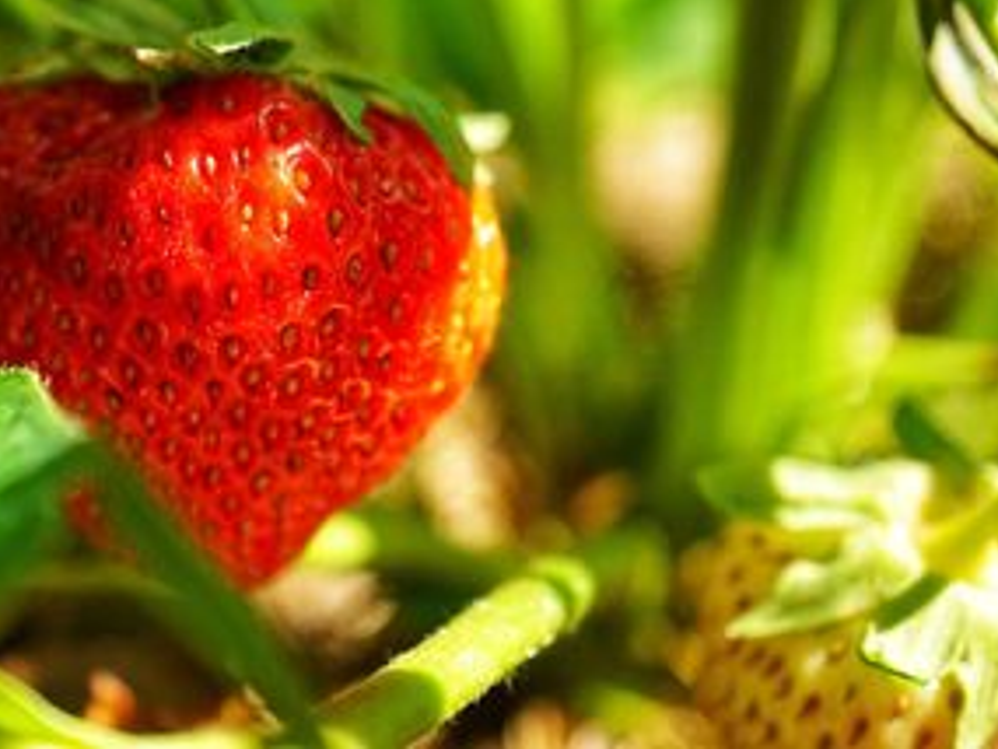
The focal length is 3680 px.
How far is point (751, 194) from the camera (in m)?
0.283
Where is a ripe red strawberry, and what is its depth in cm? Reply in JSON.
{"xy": [225, 285], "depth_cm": 21.9}
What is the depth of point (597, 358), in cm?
32.1
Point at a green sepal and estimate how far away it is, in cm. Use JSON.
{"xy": [239, 54], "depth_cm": 22.4}
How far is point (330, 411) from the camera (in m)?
0.225
